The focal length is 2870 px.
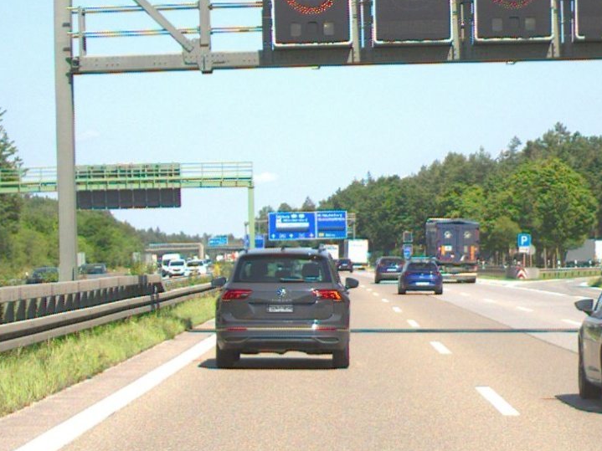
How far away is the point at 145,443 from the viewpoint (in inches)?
898

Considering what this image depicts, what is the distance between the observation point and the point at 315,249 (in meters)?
36.9

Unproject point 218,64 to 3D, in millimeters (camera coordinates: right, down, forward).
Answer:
(-1580, -3032, 54626)

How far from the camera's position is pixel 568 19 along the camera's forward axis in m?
54.2

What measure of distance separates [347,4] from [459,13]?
2.11 metres

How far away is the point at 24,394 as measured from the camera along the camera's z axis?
27.1 m

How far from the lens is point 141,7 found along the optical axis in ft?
182

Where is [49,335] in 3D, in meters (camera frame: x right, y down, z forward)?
(-2.99, 1.31, 34.21)

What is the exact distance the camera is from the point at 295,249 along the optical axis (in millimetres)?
36768

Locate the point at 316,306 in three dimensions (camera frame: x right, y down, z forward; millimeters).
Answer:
(199, 1020, 36452)

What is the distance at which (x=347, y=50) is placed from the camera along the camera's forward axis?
54.6 m

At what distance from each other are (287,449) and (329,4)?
107 ft

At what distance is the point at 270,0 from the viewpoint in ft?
182

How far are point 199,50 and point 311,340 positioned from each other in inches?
749

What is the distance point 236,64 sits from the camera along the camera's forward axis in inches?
2168
